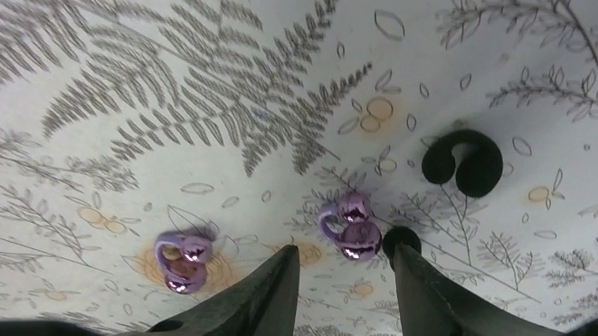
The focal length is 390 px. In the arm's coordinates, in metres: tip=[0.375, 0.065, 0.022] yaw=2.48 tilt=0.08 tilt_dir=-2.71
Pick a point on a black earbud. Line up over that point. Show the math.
Black earbud: at (479, 171)
Going straight down, the gripper lands at: (345, 226)
Offset right in the image ≈ 0.046 m
Offset up in the image ≈ 0.032 m
Image right, in the arm's axes = (cos(yaw), sin(yaw)) = (cos(2.48), sin(2.48)) = (-0.789, 0.614)
Image up, in the arm's axes = (-sin(yaw), cos(yaw)) = (-0.614, -0.789)
Move = offset right × image right + offset up × image up = 0.046 × (-0.789, 0.614) + 0.032 × (-0.614, -0.789) = (-0.056, 0.003) m
Goal = tip + move = (0.375, 0.065) + (-0.056, 0.003) = (0.319, 0.068) m
Length of the move = √((-0.056)² + 0.003²) = 0.056 m
Lined up before the move (within 0.02 m)? 0.056 ≥ 0.02, so no
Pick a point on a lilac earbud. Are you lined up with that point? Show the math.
Lilac earbud: at (359, 240)
Going straight down, the gripper lands at: (345, 226)
Offset right in the image ≈ 0.006 m
Offset up in the image ≈ -0.006 m
Image right, in the arm's axes = (cos(yaw), sin(yaw)) = (cos(2.48), sin(2.48)) = (-0.789, 0.614)
Image up, in the arm's axes = (-sin(yaw), cos(yaw)) = (-0.614, -0.789)
Move = offset right × image right + offset up × image up = 0.006 × (-0.789, 0.614) + (-0.006) × (-0.614, -0.789) = (-0.001, 0.008) m
Goal = tip + move = (0.375, 0.065) + (-0.001, 0.008) = (0.374, 0.073) m
Length of the move = √((-0.001)² + 0.008²) = 0.008 m
Lined up (within 0.02 m)? 0.008 < 0.02, so yes
